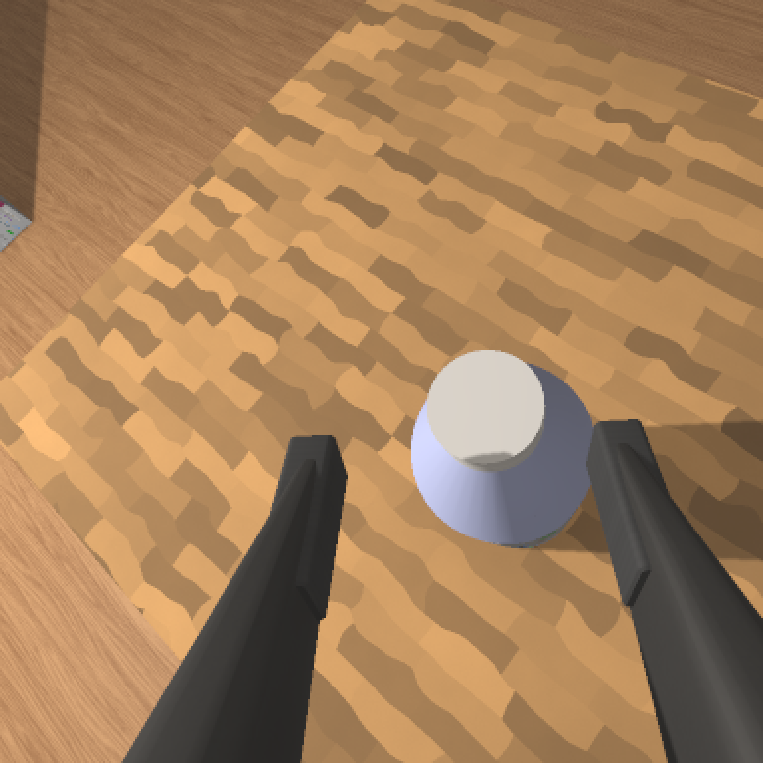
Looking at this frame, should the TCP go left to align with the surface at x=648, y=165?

No

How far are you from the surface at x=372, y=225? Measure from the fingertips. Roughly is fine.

Roughly 28 centimeters

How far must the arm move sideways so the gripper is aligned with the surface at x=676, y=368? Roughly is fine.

Right: 13 centimeters

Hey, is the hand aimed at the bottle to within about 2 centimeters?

Yes

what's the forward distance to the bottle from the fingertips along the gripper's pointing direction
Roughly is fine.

Roughly 1 centimeter

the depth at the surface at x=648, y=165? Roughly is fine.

Roughly 34 centimeters

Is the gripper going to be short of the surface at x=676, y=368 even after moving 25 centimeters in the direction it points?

No

